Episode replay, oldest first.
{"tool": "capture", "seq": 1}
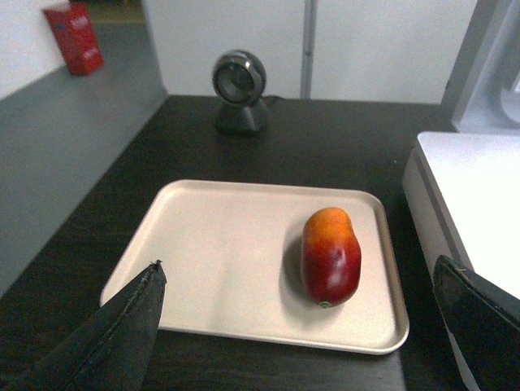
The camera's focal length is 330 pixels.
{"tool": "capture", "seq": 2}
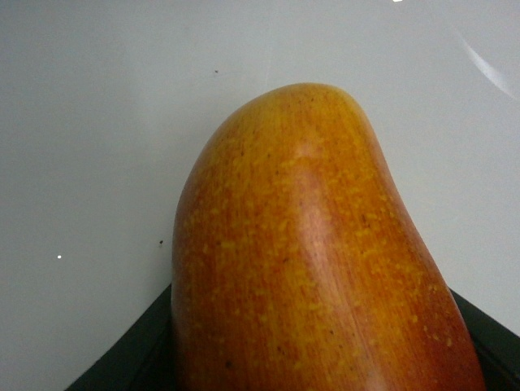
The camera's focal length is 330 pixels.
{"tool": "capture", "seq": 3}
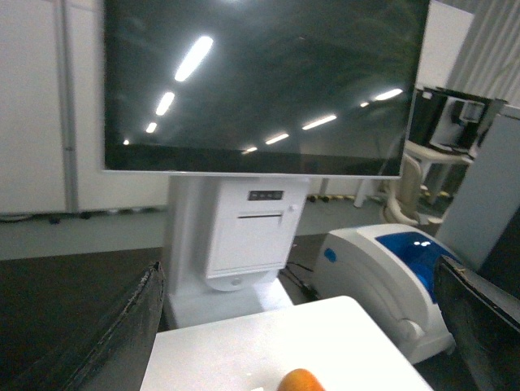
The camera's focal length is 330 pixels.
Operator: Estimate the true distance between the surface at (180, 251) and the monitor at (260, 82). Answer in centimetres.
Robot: Around 25.0 centimetres.
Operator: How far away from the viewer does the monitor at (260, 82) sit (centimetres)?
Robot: Around 33.2 centimetres.
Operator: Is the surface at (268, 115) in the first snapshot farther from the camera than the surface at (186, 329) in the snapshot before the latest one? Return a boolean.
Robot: True
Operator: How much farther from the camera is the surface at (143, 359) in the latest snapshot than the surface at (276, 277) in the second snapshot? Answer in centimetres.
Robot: 3.1 centimetres.
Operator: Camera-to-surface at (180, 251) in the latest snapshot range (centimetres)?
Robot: Around 44.6 centimetres.
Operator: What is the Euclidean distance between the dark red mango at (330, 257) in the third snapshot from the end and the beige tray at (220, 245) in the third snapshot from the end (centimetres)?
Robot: Around 14.5 centimetres.
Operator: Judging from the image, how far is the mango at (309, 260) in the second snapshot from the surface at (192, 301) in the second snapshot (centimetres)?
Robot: Around 2.4 centimetres.
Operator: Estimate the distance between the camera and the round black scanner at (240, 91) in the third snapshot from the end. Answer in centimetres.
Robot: Around 54.8 centimetres.
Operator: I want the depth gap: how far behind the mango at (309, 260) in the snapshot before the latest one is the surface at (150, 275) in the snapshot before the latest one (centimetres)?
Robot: Around 4.7 centimetres.
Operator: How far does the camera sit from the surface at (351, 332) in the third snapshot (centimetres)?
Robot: Around 44.4 centimetres.
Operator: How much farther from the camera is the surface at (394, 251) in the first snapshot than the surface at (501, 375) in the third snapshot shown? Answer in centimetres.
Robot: 30.1 centimetres.
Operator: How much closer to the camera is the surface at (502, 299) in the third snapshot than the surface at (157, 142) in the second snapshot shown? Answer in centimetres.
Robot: 4.0 centimetres.
